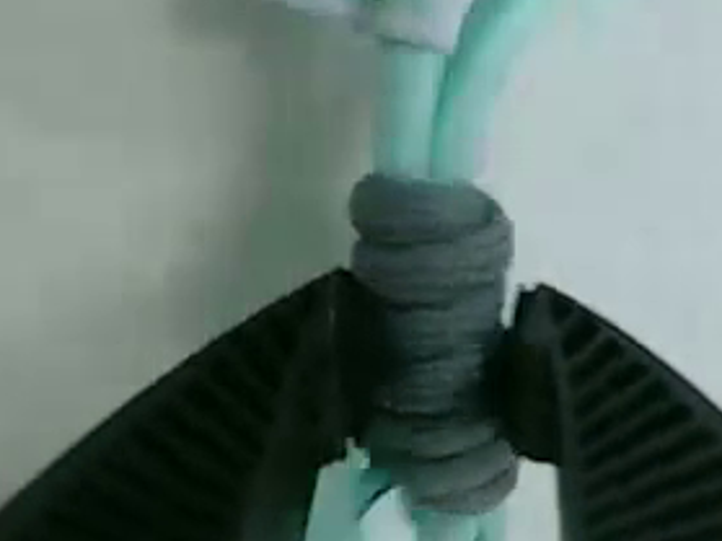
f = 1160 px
How far away does point (591, 231) sit from the point where this was shot? Answer in a sentence.
Point (591, 231) sits 0.157 m from the camera.
Guess how far point (443, 436) is from the lens. Answer in a sentence.
Point (443, 436) sits 0.127 m from the camera.
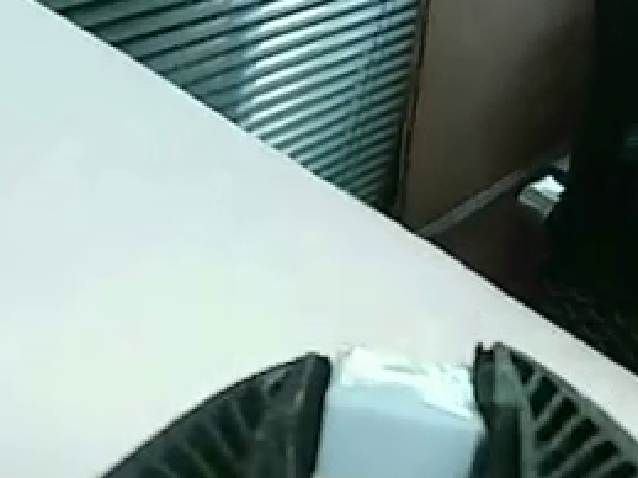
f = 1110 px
How far away does point (333, 139) sit from the point where this was shot? Answer in a sentence.
Point (333, 139) sits 1.309 m from the camera.
Guess how far point (619, 392) is from the lens. Answer in a sentence.
Point (619, 392) sits 0.517 m from the camera.
